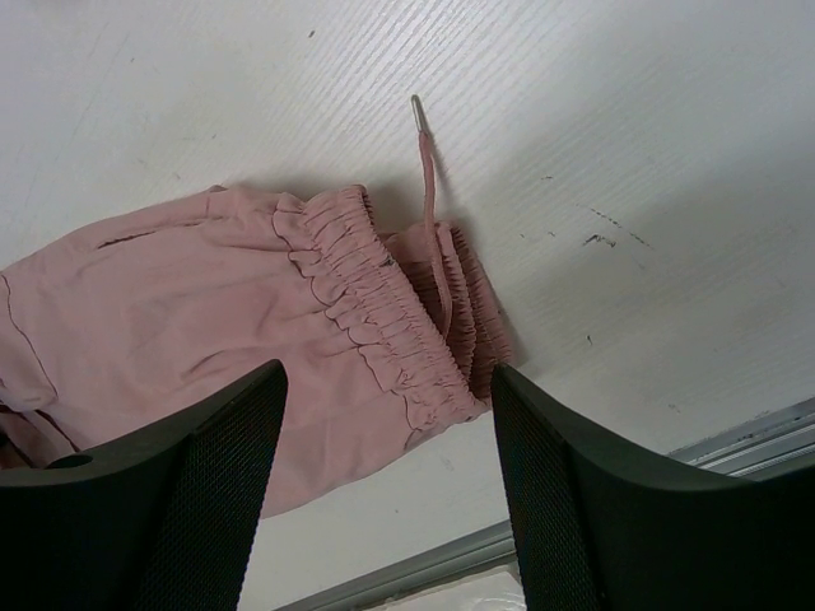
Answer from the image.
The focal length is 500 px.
Horizontally, the tied drawstring seen at (x=425, y=147) is offset from the gripper to the right.
Along the tool axis, the tied drawstring seen at (x=425, y=147) sits beyond the tool tip by 14.4 centimetres.
